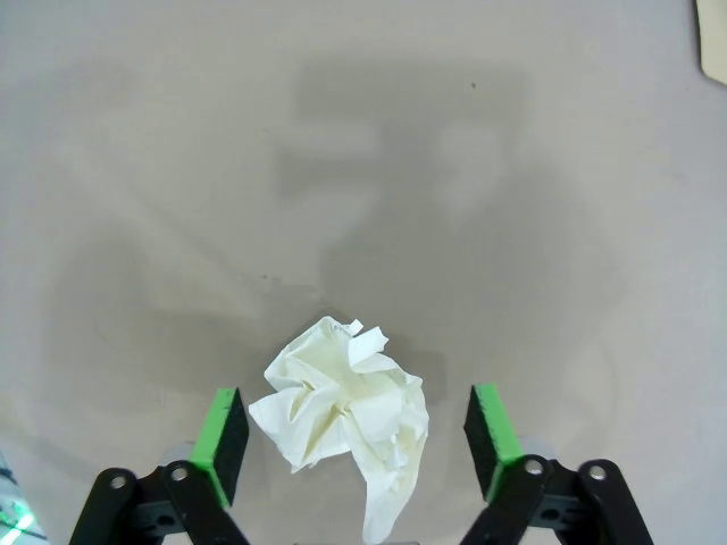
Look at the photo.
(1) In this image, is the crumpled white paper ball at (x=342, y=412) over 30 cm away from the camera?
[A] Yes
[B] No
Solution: B
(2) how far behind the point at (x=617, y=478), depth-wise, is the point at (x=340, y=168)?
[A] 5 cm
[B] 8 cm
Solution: A
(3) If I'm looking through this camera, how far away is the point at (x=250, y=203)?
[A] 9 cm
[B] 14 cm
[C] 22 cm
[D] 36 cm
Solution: B
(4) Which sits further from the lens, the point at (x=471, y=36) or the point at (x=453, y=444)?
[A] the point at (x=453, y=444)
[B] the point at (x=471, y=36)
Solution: A
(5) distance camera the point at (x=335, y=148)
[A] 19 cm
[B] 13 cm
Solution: B
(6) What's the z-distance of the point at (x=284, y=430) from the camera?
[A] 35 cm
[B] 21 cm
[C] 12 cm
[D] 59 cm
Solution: C
